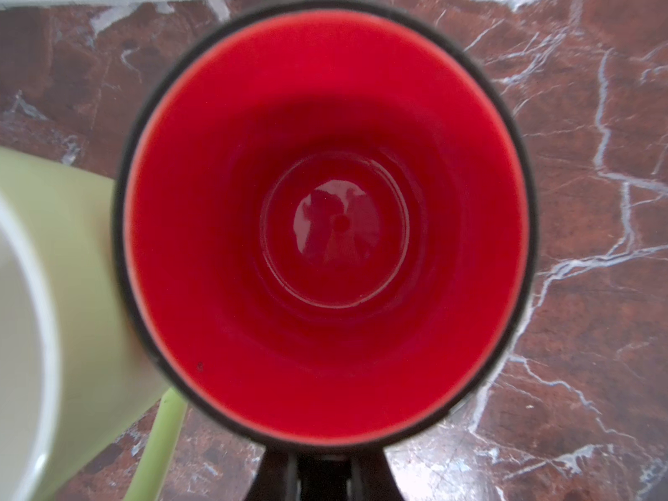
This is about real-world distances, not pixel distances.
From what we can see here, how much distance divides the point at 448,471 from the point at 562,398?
0.224ft

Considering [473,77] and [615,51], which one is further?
[615,51]

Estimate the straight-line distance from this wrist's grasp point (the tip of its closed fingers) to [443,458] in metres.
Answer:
0.096

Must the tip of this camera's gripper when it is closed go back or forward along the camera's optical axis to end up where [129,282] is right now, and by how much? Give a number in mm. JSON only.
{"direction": "back", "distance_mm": 36}

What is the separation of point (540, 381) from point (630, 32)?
16.6 cm

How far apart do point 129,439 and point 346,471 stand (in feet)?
0.537

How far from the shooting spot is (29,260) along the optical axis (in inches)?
1.88

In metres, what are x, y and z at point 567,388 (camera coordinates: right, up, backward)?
(0.120, -0.066, -0.144)

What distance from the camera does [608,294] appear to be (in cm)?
14.1

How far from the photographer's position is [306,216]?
133 millimetres

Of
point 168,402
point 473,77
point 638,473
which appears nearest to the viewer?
point 473,77

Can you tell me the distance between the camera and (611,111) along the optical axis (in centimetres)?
13.7

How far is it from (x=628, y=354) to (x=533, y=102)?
12.7 cm

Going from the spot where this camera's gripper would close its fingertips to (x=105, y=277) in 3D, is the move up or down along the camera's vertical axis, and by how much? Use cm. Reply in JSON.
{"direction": "up", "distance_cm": 4.5}

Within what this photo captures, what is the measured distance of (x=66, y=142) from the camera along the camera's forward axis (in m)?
0.156

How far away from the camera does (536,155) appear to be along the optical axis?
140 mm

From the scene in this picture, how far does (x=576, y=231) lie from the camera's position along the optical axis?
14.0 centimetres

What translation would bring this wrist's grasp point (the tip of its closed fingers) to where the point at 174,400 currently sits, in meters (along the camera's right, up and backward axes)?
(-0.069, -0.011, -0.029)

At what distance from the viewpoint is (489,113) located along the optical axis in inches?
2.27

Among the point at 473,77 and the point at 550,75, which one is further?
the point at 550,75

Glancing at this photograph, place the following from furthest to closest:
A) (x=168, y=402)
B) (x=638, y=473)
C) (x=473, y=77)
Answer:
(x=638, y=473) → (x=168, y=402) → (x=473, y=77)

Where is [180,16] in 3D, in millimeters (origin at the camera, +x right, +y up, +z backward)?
(-82, 116, -149)

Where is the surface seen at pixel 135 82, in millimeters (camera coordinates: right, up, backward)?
(-108, 85, -152)

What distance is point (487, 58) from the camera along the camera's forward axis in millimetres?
140

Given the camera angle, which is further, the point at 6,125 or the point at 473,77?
the point at 6,125

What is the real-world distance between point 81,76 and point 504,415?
0.284 meters

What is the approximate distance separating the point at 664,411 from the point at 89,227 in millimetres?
246
